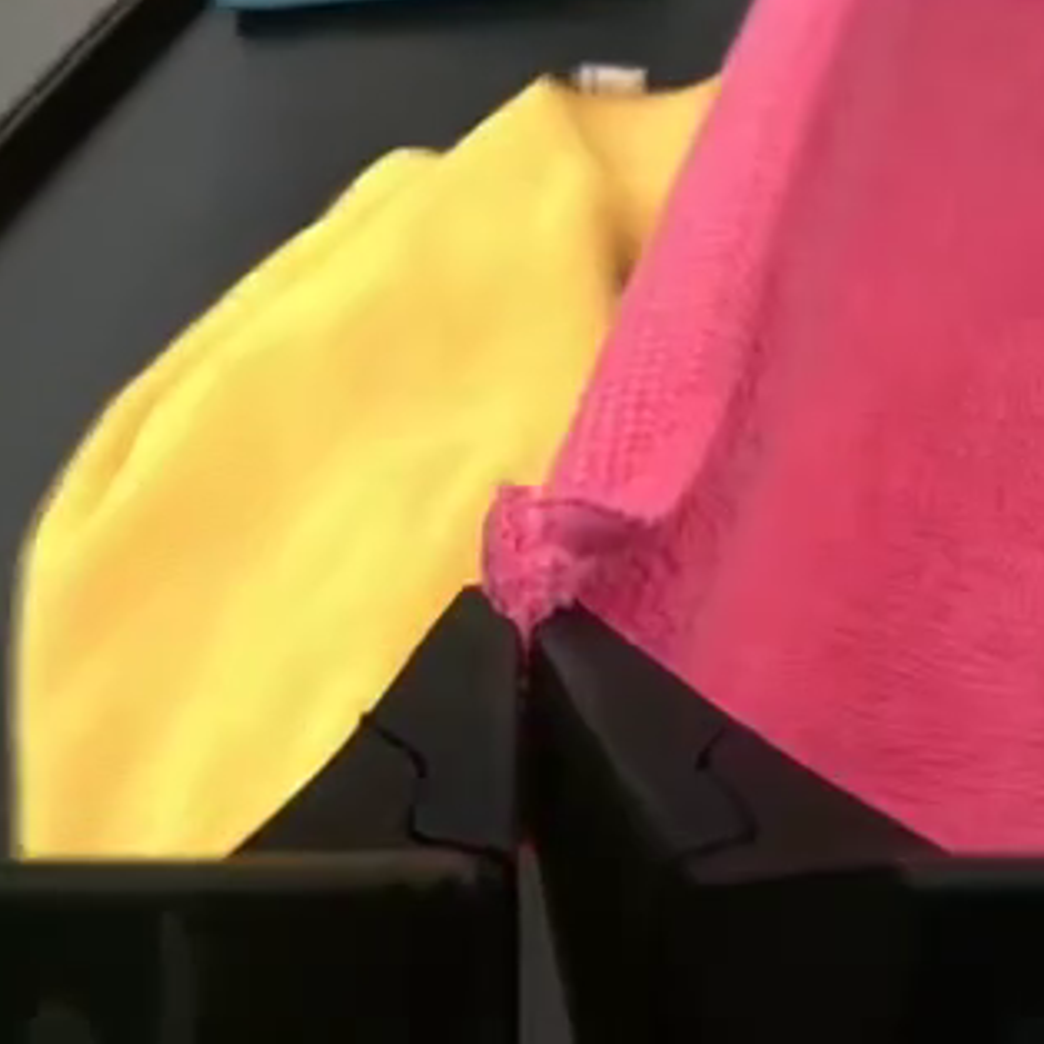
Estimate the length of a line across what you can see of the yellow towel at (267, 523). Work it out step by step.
Physical size ≈ 27.4 cm
Opposite edges: (20, 834), (606, 98)
Size in the image = √((606 - 20)² + (834 - 98)²) = 941 px
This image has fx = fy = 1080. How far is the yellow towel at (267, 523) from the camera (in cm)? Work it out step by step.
Depth = focal length · physical size / size in the image = 1080 · 27.4 / 941 = 31.4 cm
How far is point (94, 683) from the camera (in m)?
0.282
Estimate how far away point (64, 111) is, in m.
0.501
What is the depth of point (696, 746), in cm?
7.1
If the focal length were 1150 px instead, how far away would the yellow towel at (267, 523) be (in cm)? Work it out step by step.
Depth = focal length · physical size / size in the image = 1150 · 27.4 / 941 = 33.5 cm
